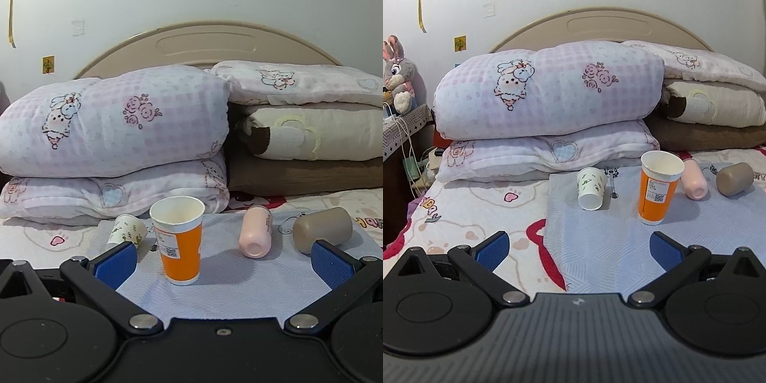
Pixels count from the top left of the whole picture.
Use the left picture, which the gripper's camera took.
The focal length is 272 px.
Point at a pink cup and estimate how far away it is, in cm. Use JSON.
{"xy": [256, 232], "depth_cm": 49.0}
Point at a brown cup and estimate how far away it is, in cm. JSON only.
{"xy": [323, 230], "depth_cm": 47.3}
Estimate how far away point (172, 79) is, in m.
0.584
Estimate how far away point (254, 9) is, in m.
0.998
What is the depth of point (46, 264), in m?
0.490
